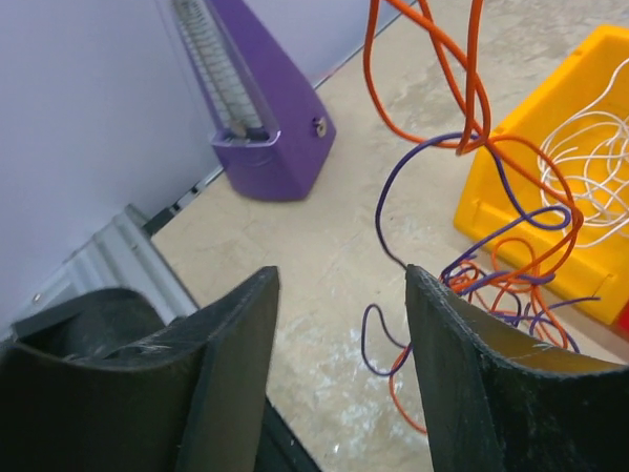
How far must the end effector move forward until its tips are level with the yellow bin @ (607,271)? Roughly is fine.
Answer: 2 inches.
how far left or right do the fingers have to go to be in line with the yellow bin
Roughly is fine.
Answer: 6 inches to the right.
